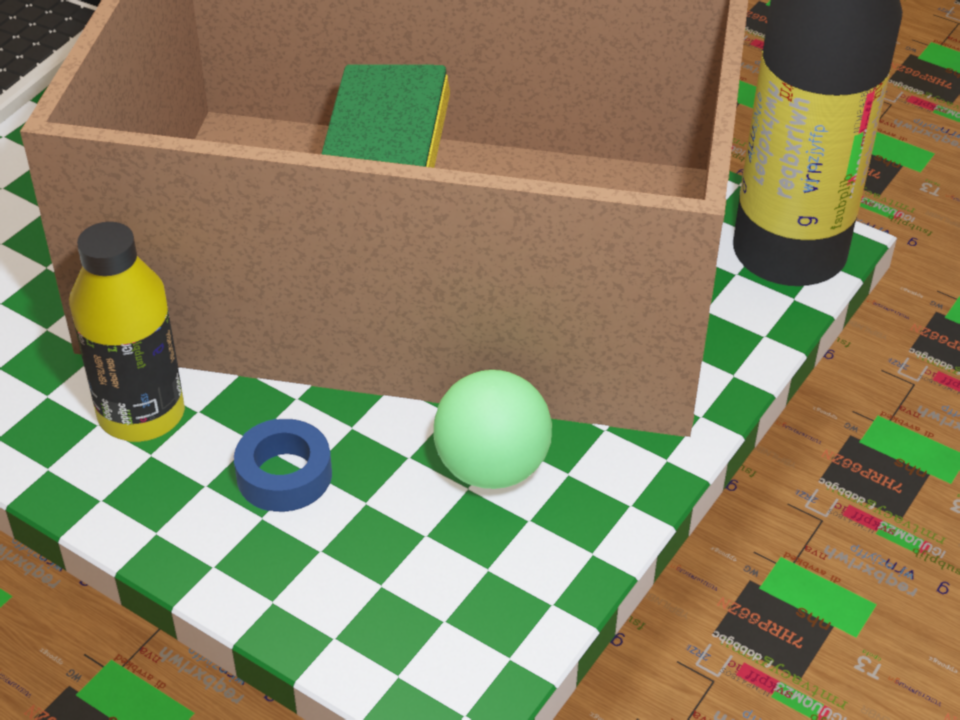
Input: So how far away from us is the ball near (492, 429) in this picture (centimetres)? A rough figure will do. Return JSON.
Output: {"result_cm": 87}
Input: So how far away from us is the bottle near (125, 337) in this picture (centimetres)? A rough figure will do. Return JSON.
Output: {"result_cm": 88}
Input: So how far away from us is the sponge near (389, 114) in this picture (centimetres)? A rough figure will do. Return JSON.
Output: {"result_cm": 102}
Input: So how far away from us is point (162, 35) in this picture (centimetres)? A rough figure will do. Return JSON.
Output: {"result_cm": 105}
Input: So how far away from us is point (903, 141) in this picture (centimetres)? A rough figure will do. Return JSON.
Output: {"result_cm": 232}
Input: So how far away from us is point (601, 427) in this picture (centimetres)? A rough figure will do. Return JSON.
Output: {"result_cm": 95}
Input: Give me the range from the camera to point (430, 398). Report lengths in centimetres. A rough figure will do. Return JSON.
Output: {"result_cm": 96}
